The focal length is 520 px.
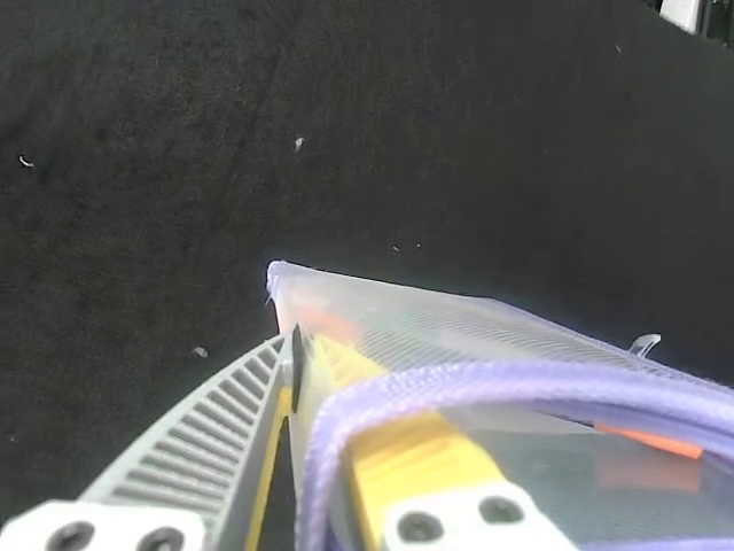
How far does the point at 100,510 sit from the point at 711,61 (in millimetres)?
357

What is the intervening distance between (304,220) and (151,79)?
0.330ft

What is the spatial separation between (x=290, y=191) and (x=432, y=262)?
8.1 centimetres

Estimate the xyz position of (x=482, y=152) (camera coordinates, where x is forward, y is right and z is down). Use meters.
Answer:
(0.273, 0.067, -0.061)

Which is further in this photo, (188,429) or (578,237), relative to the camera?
(578,237)

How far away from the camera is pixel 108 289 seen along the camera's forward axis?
248 millimetres

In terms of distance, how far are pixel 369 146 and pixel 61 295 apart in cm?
16.5

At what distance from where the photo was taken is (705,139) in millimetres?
289

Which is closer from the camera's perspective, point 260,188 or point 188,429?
point 188,429

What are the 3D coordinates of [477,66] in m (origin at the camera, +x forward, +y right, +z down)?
(0.275, 0.065, -0.106)

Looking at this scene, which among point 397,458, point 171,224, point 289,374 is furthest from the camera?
point 171,224

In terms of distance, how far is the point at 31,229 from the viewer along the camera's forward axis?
9.73 inches

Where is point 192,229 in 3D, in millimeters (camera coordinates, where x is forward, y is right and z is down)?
(255, -79, -19)

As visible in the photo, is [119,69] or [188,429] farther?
[119,69]

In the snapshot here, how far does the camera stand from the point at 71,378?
24.4 centimetres

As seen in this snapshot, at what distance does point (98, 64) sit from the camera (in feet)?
0.830

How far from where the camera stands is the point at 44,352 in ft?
0.798

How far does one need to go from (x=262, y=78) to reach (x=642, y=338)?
240 millimetres

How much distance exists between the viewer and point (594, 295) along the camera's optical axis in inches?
10.87

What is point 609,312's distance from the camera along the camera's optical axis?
0.910 feet

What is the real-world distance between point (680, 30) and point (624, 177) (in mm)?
93

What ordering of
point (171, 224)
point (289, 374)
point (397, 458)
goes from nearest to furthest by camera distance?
point (397, 458) → point (289, 374) → point (171, 224)

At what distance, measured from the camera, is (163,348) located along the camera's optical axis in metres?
0.249
